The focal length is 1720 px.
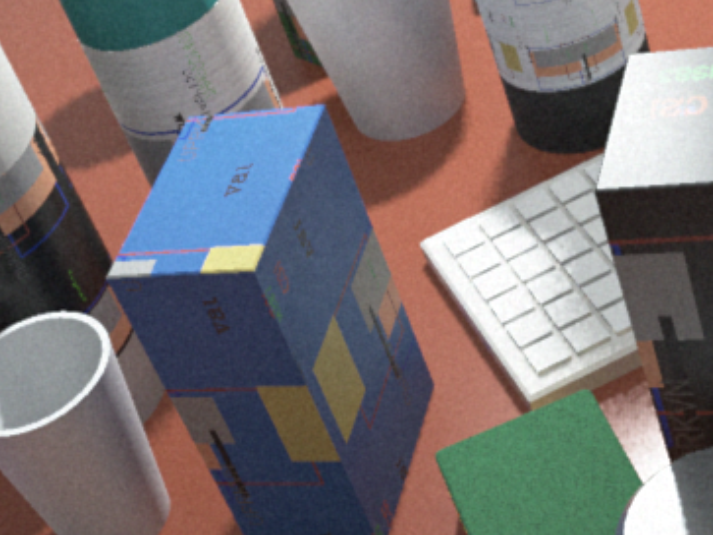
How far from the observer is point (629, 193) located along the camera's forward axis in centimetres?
50.6

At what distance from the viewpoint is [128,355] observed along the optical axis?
79.6 cm

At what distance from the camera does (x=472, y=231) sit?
81.6 centimetres

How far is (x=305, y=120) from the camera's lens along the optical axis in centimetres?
66.6
